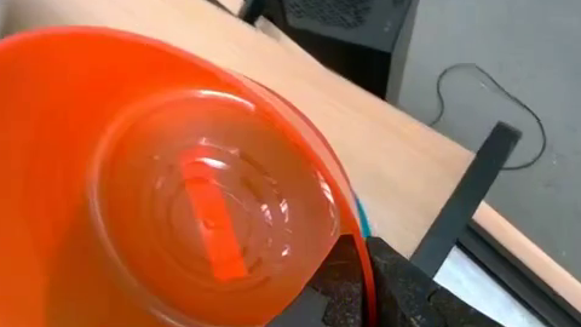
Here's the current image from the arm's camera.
what depth is the red-orange bowl near 164,196 at
14.5 cm
In the actual world, point 333,217 is how far from the red-orange bowl near 164,196?
6.3 cm
What's the camera depth reading for point 229,273?
14.2 cm
How far back from the lens is point 333,217?
12.4 cm
distance camera point 384,293
7.2 cm
